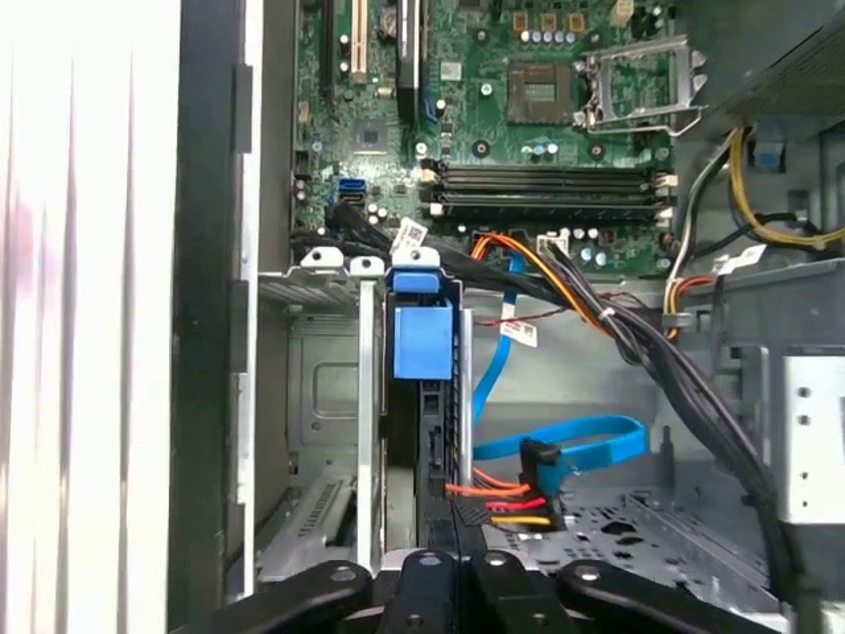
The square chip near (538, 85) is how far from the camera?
Roughly 33.9cm.
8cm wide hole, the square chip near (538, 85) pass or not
Yes.
